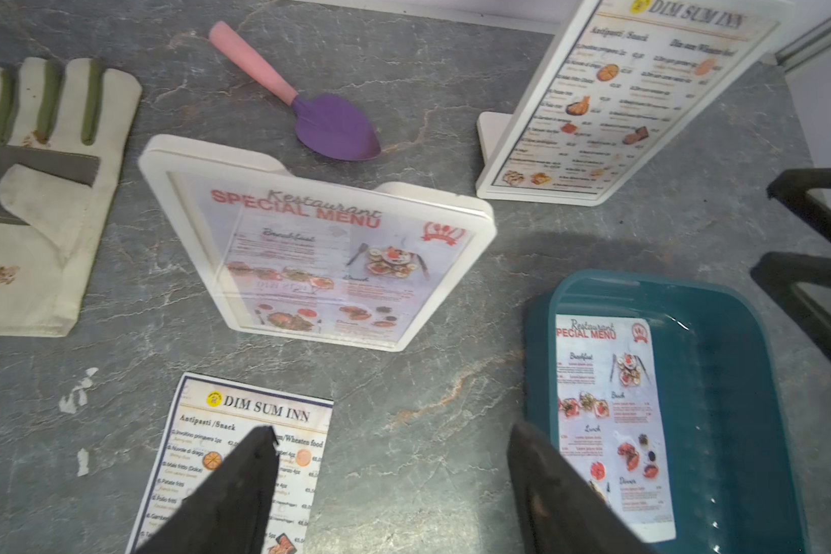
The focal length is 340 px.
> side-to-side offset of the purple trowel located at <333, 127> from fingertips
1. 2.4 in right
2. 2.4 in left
2. 2.4 in left
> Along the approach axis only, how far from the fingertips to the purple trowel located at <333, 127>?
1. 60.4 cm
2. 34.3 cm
2. 34.3 cm
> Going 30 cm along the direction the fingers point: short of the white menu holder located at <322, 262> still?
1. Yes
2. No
2. No
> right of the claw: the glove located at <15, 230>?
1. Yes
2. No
2. No
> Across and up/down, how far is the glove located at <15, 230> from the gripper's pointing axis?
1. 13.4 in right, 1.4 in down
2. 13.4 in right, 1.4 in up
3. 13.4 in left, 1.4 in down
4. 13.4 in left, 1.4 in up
3. 13.4 in left, 1.4 in down
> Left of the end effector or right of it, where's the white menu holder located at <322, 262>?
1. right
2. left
2. left
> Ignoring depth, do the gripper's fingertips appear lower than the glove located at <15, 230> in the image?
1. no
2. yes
2. yes
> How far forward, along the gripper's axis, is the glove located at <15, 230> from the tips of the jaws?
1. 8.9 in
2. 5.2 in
1. 8.9 in
